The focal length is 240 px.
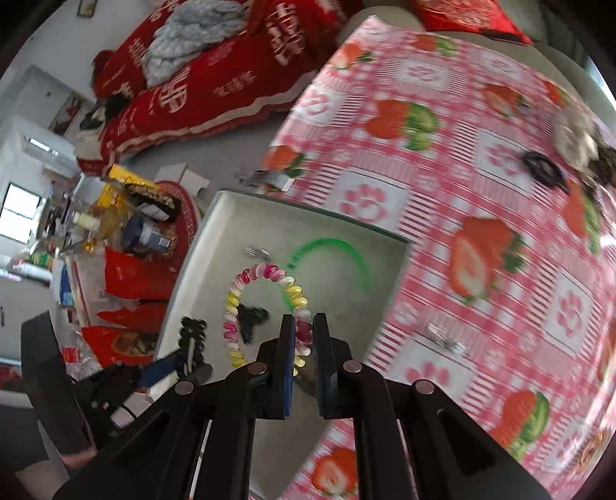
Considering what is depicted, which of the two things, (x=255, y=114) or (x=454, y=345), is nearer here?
(x=454, y=345)

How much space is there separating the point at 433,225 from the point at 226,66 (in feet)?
3.422

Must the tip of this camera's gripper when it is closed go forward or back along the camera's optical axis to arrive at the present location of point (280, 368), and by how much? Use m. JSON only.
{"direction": "back", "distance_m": 0.053}

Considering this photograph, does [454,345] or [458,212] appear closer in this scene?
[454,345]

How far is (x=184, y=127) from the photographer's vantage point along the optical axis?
1081 mm

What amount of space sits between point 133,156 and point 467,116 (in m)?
2.579

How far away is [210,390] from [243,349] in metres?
0.165

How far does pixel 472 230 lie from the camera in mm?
174

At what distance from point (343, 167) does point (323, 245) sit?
9.4cm

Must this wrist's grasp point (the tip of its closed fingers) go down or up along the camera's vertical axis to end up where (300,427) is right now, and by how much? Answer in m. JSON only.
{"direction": "down", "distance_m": 0.120}

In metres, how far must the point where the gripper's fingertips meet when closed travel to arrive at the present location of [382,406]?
0.078

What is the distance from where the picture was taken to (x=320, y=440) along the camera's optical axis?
178 mm

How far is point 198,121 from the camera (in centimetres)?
103.3

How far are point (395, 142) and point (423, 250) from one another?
12.5cm

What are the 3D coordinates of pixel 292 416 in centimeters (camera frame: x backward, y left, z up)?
(-19.1, 0.9, -14.6)

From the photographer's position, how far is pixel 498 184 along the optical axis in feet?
0.551

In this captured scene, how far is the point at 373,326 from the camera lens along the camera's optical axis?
0.597ft

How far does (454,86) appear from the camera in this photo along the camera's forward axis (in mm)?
204

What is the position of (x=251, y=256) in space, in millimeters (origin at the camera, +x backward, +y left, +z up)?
(-247, 54, 6)

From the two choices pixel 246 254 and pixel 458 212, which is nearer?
pixel 458 212

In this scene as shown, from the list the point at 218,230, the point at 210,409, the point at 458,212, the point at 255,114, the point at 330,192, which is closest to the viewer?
the point at 210,409

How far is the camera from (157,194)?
55.8 cm

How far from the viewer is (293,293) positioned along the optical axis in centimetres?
13.6

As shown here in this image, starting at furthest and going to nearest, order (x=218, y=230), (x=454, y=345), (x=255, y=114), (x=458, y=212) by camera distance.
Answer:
(x=255, y=114), (x=218, y=230), (x=458, y=212), (x=454, y=345)

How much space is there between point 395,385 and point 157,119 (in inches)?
62.12

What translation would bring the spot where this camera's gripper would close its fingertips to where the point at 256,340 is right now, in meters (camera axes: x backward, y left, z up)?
(-0.092, 0.045, -0.040)

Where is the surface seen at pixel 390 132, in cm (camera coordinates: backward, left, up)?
(-22.5, -10.0, 14.7)
